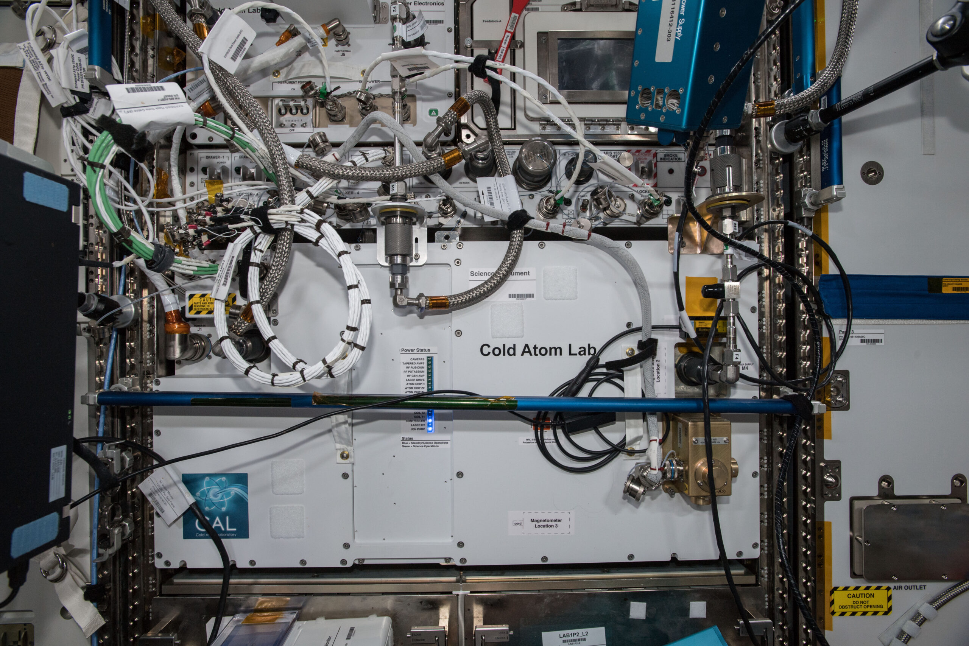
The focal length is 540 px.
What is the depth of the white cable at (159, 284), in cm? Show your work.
Edges: (141, 258), (173, 310)
Physical size ≈ 9.0 cm
Apparent size = √((173 - 141)² + (310 - 258)²) = 61 px
Depth = focal length × physical size / apparent size = 540 × 9.0 / 61 = 79.7 cm
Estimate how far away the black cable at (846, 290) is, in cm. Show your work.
Edges: (754, 224), (842, 352)
Physical size ≈ 24.1 cm
Apparent size = √((842 - 754)² + (352 - 224)²) = 155 px
Depth = focal length × physical size / apparent size = 540 × 24.1 / 155 = 84.0 cm
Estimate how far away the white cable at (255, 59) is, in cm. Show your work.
Edges: (229, 11), (330, 88)
Physical size ≈ 17.6 cm
Apparent size = √((330 - 229)² + (88 - 11)²) = 127 px
Depth = focal length × physical size / apparent size = 540 × 17.6 / 127 = 74.8 cm
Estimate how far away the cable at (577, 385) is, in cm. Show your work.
Edges: (538, 450), (656, 339)
Physical size ≈ 24.5 cm
Apparent size = √((656 - 538)² + (450 - 339)²) = 162 px
Depth = focal length × physical size / apparent size = 540 × 24.5 / 162 = 81.7 cm
